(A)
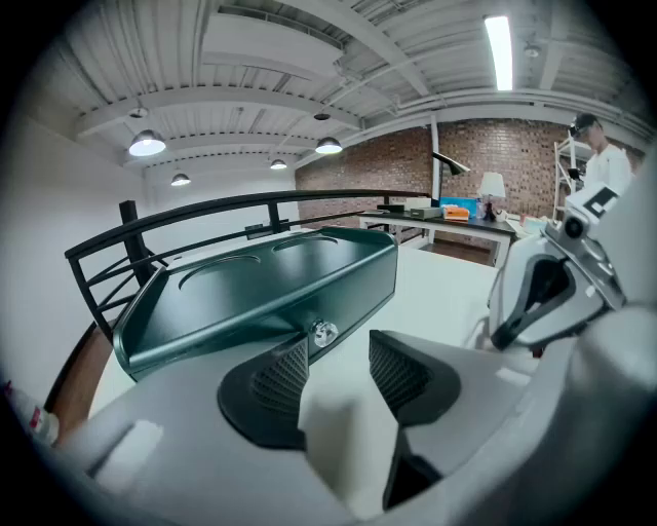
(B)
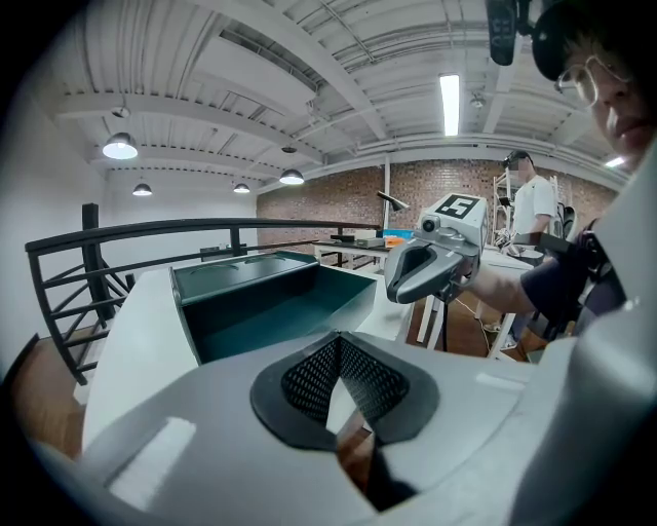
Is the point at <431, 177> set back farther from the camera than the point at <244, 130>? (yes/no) yes
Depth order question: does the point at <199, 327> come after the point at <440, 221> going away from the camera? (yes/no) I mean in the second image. no
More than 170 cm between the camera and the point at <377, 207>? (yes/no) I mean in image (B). yes
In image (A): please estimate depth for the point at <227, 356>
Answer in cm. 6.7
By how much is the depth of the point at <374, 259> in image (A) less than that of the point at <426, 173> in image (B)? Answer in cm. 268.3
